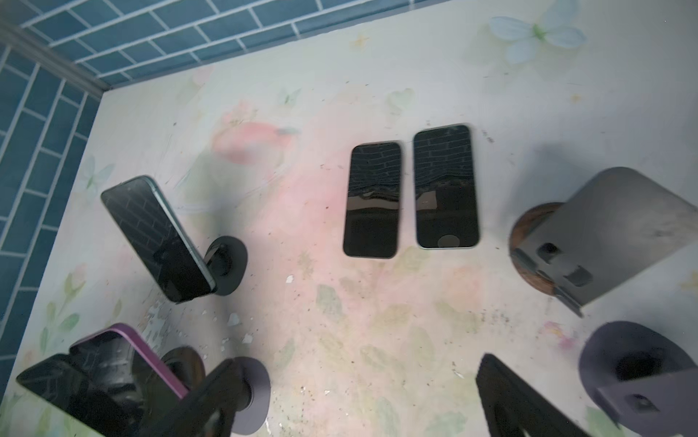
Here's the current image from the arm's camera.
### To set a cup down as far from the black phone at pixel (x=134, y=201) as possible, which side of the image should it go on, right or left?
Right

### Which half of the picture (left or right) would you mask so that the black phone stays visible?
Right

